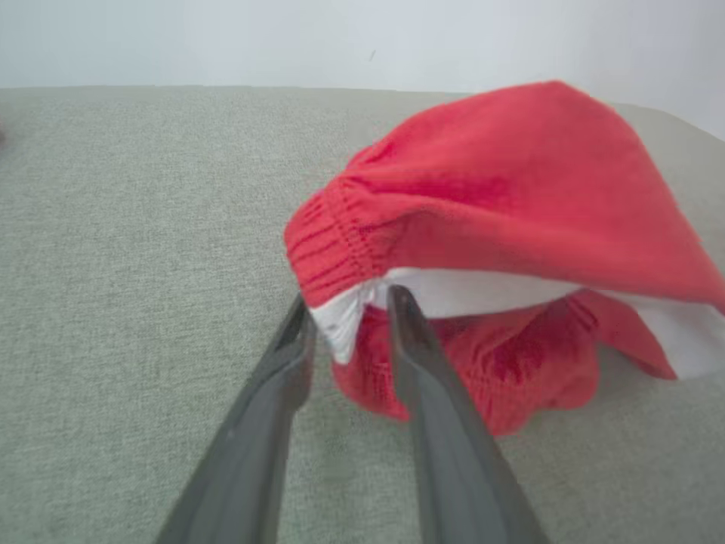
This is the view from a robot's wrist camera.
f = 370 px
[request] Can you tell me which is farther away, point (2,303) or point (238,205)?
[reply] point (238,205)
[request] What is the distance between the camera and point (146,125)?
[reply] 27.3 centimeters
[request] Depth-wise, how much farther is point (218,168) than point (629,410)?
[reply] 6.6 centimeters
